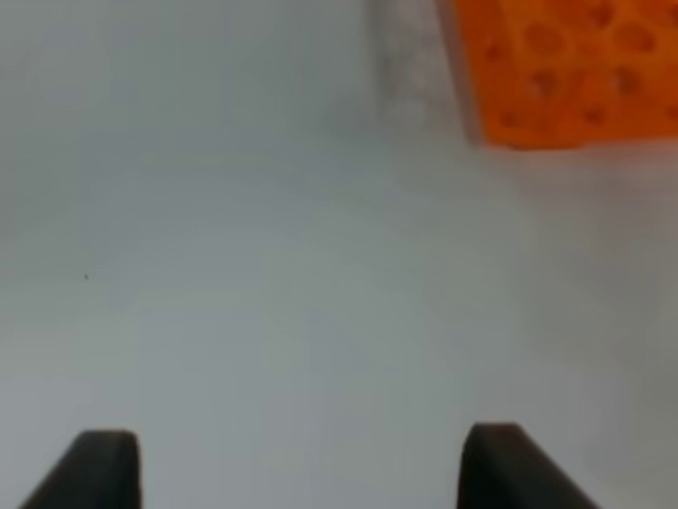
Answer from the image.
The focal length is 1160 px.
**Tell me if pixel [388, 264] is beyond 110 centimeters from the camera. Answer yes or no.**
no

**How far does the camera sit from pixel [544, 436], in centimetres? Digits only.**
42.2

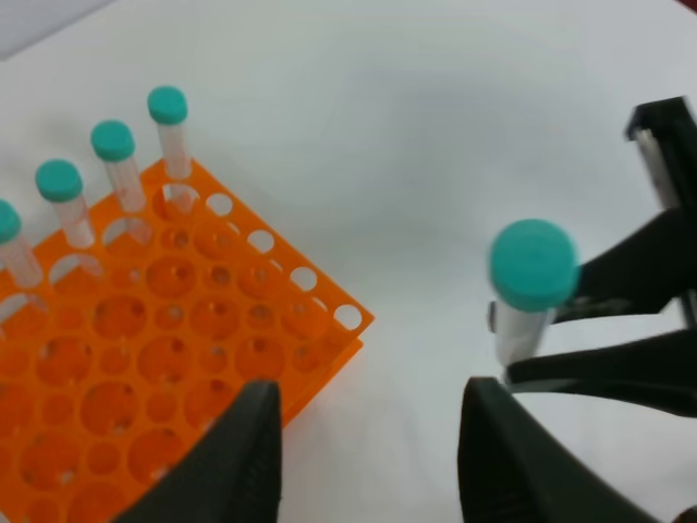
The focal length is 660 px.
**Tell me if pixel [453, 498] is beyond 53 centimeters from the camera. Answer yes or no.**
no

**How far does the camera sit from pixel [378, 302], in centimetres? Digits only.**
44.2

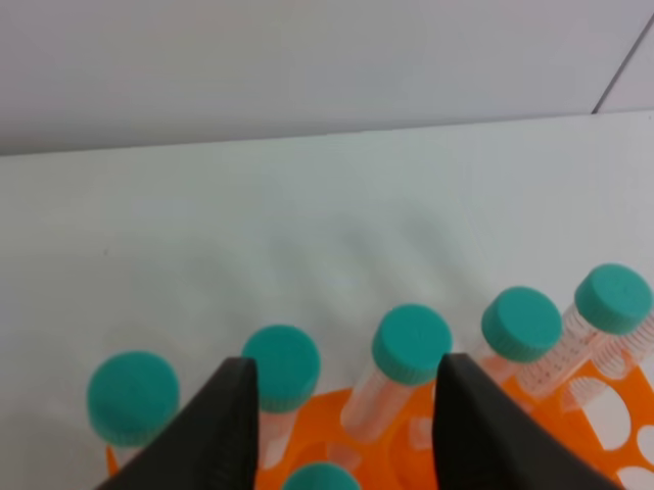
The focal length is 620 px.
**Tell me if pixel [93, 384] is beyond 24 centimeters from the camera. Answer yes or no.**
no

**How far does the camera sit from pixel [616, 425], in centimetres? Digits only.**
28.5

